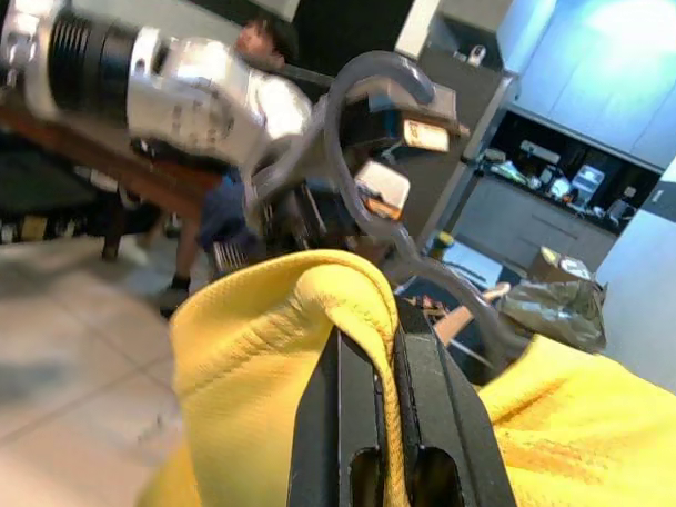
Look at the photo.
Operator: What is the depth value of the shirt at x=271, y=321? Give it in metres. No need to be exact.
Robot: Approx. 0.11 m.
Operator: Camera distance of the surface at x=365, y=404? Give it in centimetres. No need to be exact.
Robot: Approx. 7 cm.
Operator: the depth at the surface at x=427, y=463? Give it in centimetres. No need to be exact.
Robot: Approx. 7 cm.
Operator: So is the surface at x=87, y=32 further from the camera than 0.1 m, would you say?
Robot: Yes.
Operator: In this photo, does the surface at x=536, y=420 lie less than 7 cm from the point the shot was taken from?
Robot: No.
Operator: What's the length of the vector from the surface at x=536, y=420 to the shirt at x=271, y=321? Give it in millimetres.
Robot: Approx. 66 mm.
